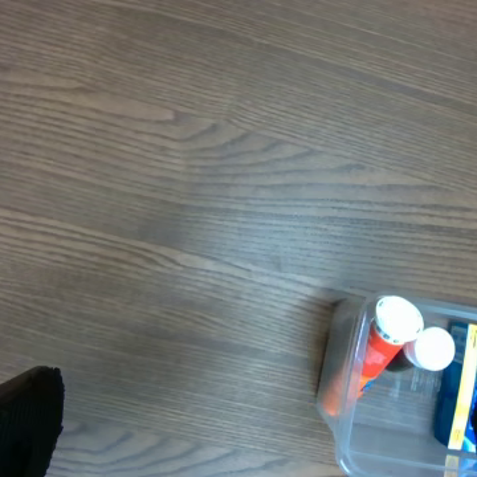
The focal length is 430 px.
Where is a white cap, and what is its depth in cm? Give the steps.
Position in the image: (431, 350)
Edges: (415, 365), (449, 336)
Size in the image = sqrt((449 - 415)**2 + (365 - 336)**2) = 45 px
Real size ~ 3.2 cm
Distance from the camera = focal length * real size / size in the image = 430 * 3.2 / 45 = 30.6 cm
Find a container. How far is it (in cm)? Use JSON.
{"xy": [380, 424], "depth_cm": 40.2}
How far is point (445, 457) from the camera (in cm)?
39.0
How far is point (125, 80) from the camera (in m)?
0.387
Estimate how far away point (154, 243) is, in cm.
38.2
